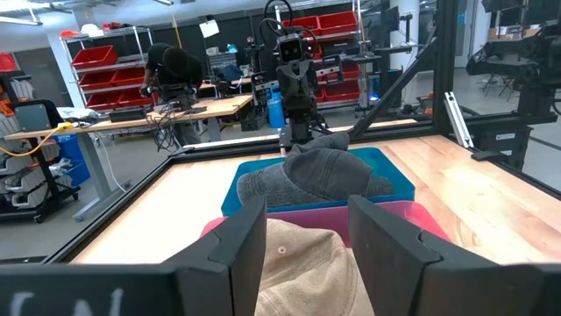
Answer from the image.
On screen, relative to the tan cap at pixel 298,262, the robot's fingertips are higher.
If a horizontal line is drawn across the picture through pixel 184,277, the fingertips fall above it.
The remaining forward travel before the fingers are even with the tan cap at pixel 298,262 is 143mm.
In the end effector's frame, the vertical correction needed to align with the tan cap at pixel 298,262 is 143mm down.
